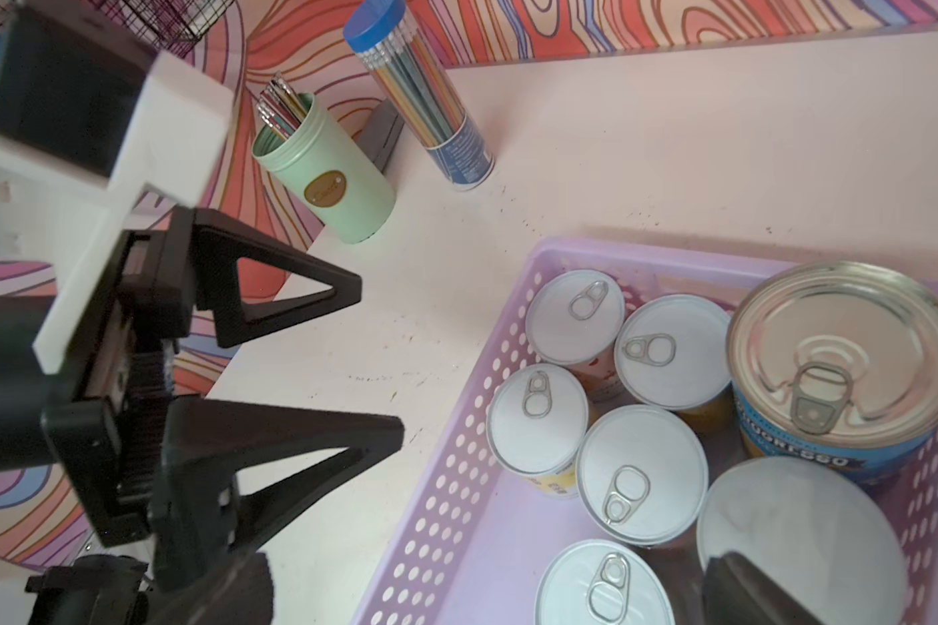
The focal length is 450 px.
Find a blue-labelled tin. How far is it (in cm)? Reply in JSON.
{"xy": [846, 349], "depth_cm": 20.3}
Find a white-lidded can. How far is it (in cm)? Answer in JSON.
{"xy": [602, 610], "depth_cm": 24.4}
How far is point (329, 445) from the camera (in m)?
0.167
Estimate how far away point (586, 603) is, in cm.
24.9
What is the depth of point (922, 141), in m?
0.342
